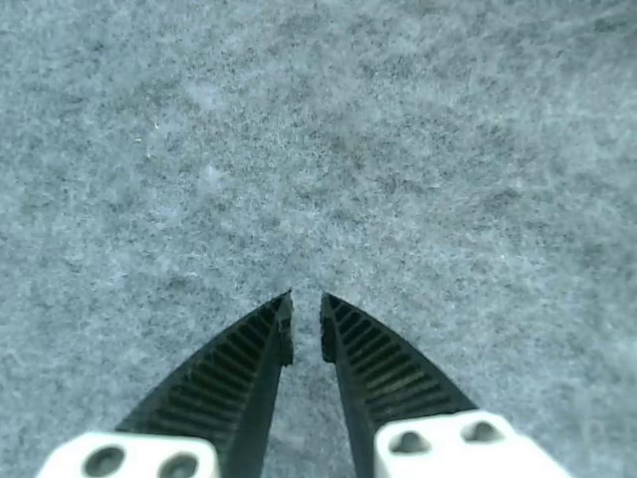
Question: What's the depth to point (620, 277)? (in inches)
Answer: 5.0

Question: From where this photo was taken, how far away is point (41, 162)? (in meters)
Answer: 0.146

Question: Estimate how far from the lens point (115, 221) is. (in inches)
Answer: 5.6

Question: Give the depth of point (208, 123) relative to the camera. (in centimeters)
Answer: 14.1

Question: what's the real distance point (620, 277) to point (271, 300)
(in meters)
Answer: 0.098

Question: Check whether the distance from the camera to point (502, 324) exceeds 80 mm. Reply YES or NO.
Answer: YES

